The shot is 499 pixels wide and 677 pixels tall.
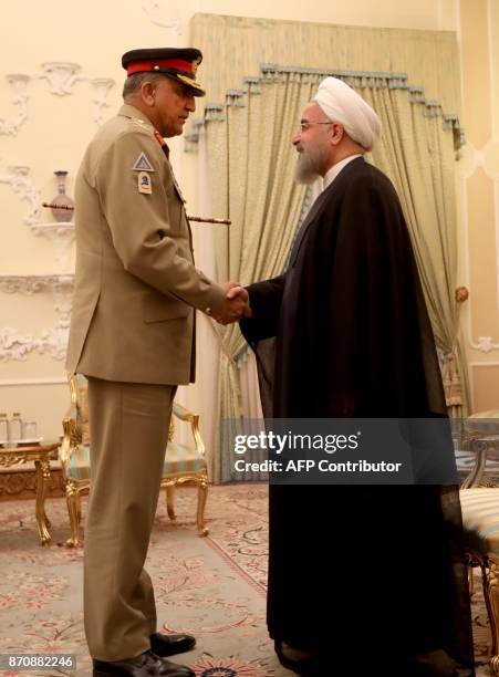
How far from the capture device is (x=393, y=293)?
102 inches

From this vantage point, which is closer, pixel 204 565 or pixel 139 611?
pixel 139 611

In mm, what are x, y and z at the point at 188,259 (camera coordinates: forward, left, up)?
(2705, 190, 247)

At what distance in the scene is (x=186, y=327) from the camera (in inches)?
106

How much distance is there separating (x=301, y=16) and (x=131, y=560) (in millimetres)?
5707

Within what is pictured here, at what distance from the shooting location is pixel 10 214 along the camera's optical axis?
6469 millimetres

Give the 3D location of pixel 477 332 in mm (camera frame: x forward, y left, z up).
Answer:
(7516, -1980, 53)

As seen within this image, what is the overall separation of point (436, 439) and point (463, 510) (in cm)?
33

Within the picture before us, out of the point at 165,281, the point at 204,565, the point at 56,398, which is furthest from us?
the point at 56,398

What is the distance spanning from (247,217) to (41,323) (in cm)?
181

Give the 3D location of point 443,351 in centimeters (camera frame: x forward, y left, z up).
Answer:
(736, -165, -11)

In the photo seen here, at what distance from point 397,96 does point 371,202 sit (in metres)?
4.88

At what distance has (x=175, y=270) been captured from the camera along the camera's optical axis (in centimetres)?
250

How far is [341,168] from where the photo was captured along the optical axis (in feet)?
9.29

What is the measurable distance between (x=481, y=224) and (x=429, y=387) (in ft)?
17.2

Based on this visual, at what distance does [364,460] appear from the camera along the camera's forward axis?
8.69 feet

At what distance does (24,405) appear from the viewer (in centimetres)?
647

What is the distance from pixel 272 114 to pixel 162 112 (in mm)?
4389

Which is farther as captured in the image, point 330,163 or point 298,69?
point 298,69

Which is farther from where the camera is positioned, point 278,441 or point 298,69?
point 298,69

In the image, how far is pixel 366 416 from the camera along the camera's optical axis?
2.55 metres

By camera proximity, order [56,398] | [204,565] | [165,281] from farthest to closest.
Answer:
[56,398] → [204,565] → [165,281]

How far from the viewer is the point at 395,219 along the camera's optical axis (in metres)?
2.67
